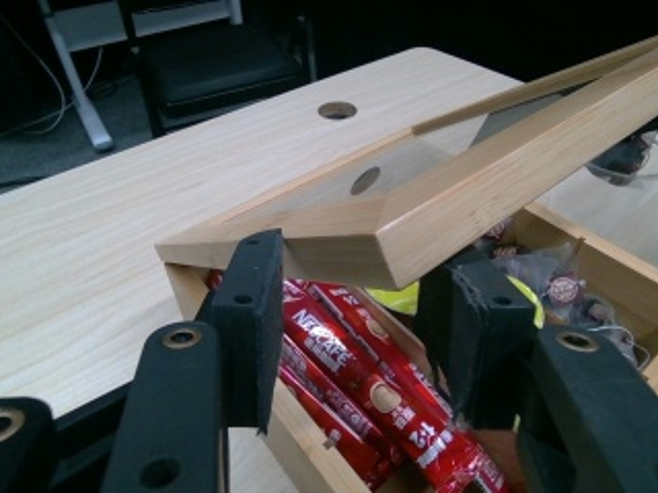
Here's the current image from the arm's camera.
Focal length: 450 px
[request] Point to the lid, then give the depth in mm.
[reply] (453, 210), 98 millimetres
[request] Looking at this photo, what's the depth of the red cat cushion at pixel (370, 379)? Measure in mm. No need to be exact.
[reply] I can't spot any red cat cushion.
